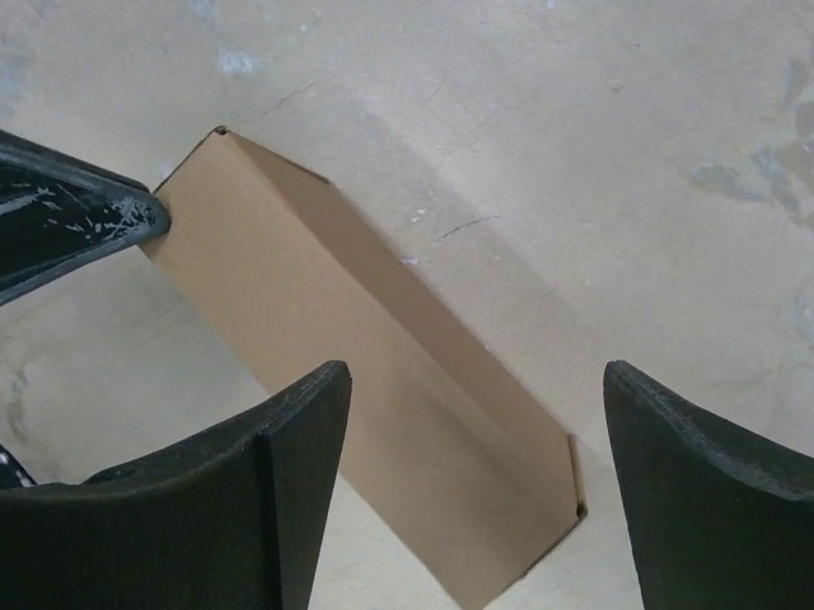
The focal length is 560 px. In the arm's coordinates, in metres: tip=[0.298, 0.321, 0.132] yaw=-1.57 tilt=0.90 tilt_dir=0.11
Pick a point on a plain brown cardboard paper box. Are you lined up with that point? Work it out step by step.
Plain brown cardboard paper box: at (461, 464)
Where the gripper would land if lowered vertically: (508, 343)
Offset right in the picture ≈ -0.008 m
Offset up in the picture ≈ -0.034 m
Picture right, in the arm's axes = (cos(yaw), sin(yaw)) = (cos(-1.57), sin(-1.57)) = (0.001, -1.000)
Picture up, in the arm's axes = (-sin(yaw), cos(yaw)) = (1.000, 0.001)
Move = offset right × picture right + offset up × picture up = -0.008 × (0.001, -1.000) + (-0.034) × (1.000, 0.001) = (-0.034, 0.008) m
Target = tip + move = (0.298, 0.321) + (-0.034, 0.008) = (0.264, 0.329) m
Distance to move = √((-0.034)² + 0.008²) = 0.035 m
Lined up (within 0.02 m)? 0.035 ≥ 0.02, so no
